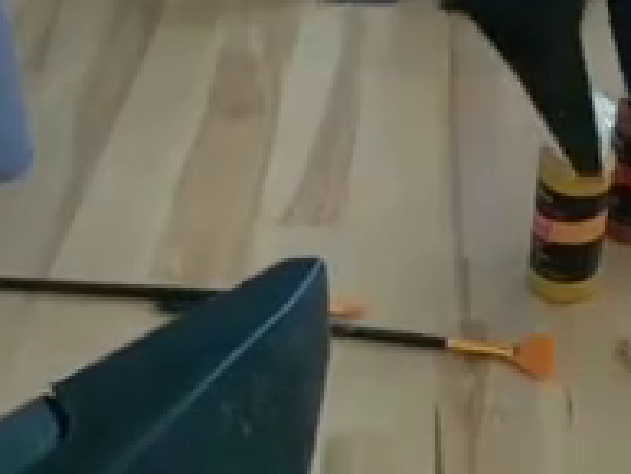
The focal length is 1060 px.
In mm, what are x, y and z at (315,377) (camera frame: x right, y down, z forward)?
(1, 13, 104)

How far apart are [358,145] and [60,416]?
1.714ft

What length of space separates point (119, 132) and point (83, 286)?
12.5 centimetres

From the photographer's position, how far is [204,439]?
8.1cm

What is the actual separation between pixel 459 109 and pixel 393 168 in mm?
72

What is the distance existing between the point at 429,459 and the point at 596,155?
5.60 inches

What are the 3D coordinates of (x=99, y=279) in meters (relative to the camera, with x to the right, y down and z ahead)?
(-0.093, 0.018, 0.517)

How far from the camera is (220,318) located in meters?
0.094

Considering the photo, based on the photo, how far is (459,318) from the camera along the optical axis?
19.12 inches

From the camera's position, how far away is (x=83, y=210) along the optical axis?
55.6 centimetres

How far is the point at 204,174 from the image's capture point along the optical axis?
577 millimetres

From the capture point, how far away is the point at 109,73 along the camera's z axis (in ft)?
2.161

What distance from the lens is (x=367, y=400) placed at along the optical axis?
1.481ft

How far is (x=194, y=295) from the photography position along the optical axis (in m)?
0.505

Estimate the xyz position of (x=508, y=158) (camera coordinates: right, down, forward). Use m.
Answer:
(0.107, -0.043, 0.579)

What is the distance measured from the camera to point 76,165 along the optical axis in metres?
0.586
